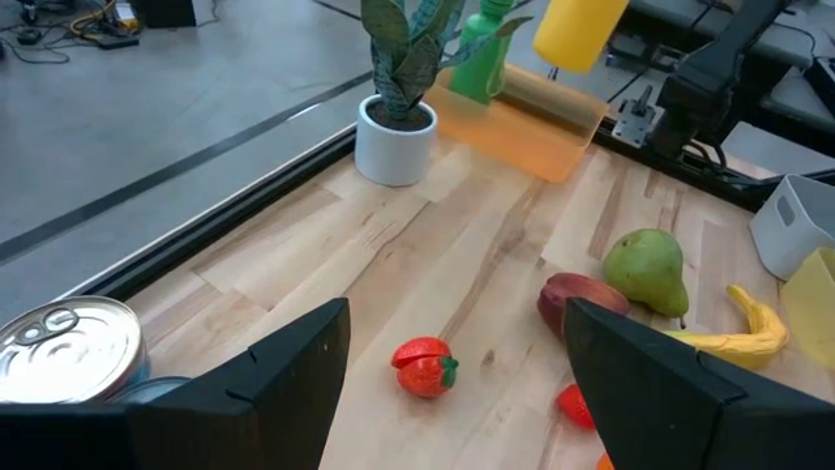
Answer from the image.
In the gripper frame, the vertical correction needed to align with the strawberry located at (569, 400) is 18.2 cm down.
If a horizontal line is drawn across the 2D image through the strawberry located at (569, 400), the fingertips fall above it.
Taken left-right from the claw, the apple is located 12.4 cm right.
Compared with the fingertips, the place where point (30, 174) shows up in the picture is higher.
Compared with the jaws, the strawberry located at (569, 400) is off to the right.
